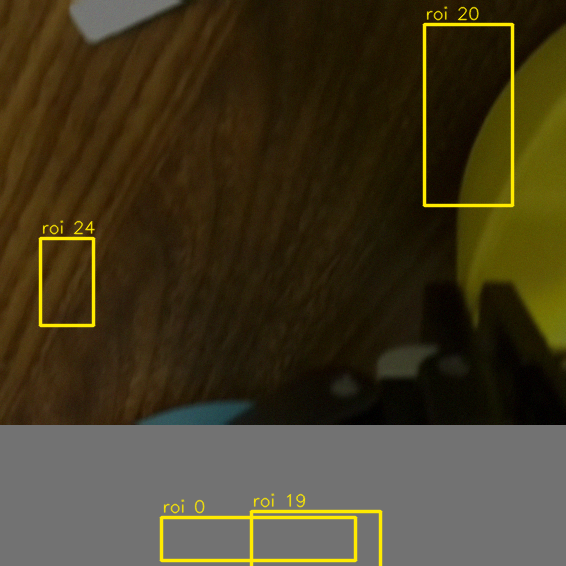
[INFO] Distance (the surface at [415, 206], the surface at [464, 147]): 2cm
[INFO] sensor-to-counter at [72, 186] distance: 22cm
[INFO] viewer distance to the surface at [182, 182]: 23cm
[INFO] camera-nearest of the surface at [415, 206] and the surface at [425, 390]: The surface at [425, 390]
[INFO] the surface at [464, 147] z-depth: 23cm
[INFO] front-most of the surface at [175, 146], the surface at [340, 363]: The surface at [175, 146]
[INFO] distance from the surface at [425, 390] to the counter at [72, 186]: 14cm
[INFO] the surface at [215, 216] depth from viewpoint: 23cm
